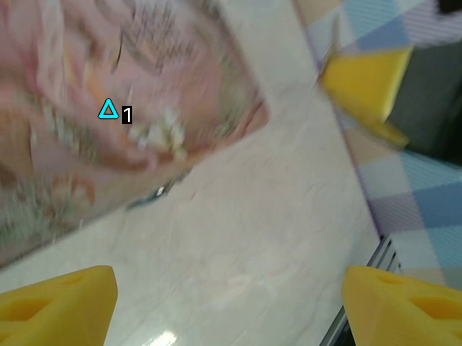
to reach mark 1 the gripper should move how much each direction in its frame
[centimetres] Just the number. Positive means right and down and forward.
(-6.2, -3.9, 7.9)
